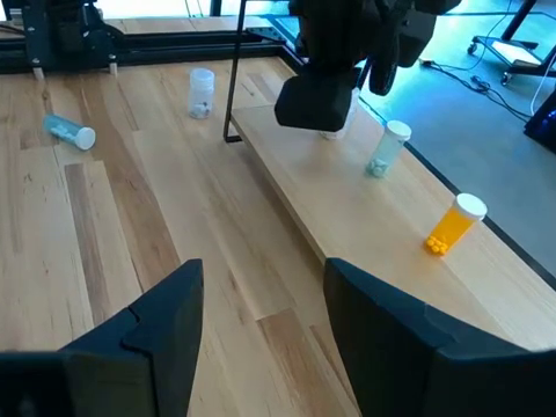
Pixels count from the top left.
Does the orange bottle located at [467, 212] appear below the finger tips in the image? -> No.
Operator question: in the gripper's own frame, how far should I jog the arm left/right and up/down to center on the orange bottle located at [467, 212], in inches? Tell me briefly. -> You'd move 7.3 in right and 2.3 in down.
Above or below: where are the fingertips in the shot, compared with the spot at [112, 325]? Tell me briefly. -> In the shot, the fingertips are above the spot at [112, 325].
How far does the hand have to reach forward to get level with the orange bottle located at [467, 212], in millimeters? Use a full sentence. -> To be level with the orange bottle located at [467, 212], the gripper must still advance 200 mm.
